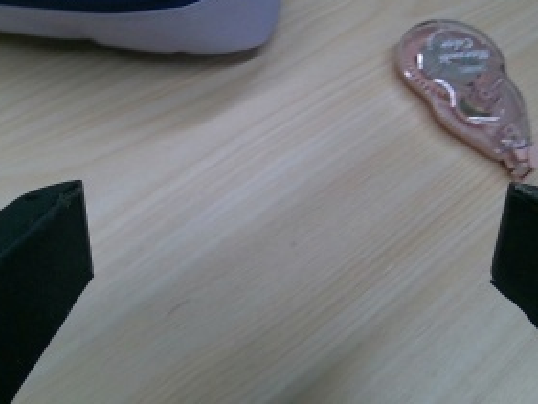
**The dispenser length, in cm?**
About 8.6cm

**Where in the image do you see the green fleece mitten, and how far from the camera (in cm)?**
Not in this picture

